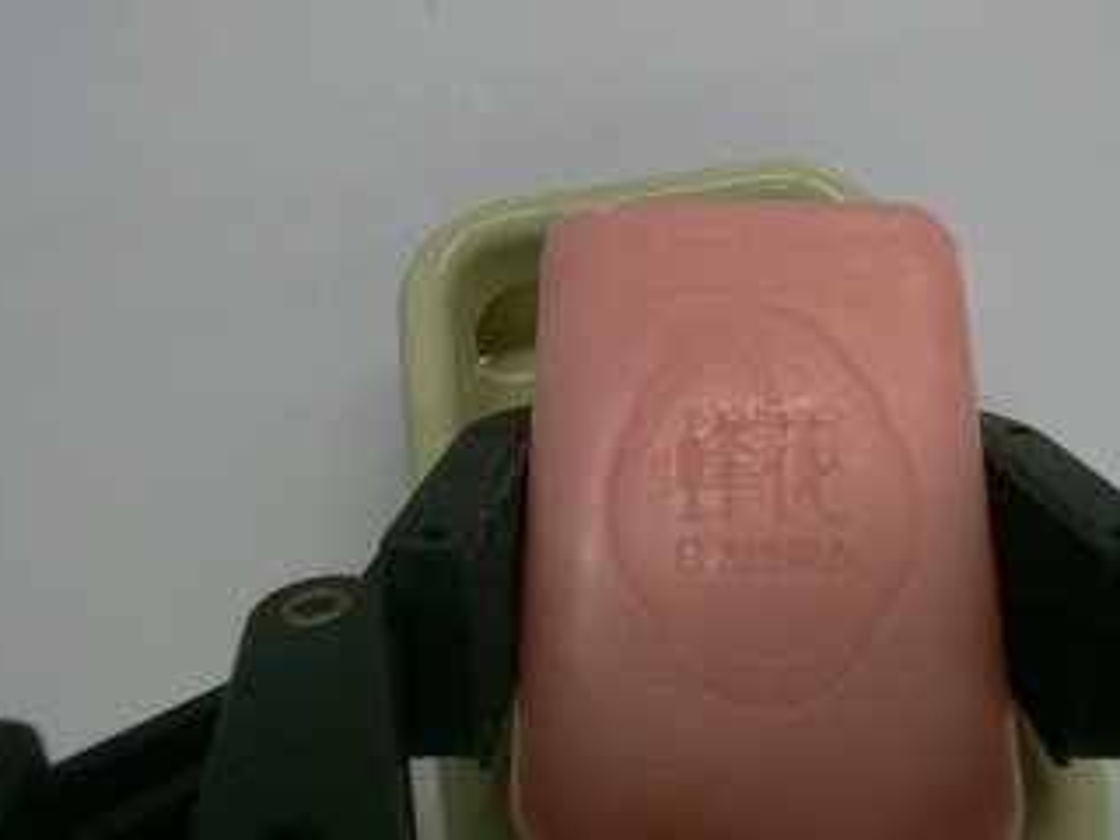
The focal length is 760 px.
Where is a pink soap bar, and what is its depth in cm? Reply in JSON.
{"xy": [761, 673], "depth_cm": 6.8}
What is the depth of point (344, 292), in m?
0.160
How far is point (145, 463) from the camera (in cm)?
14.6
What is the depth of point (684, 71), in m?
0.185
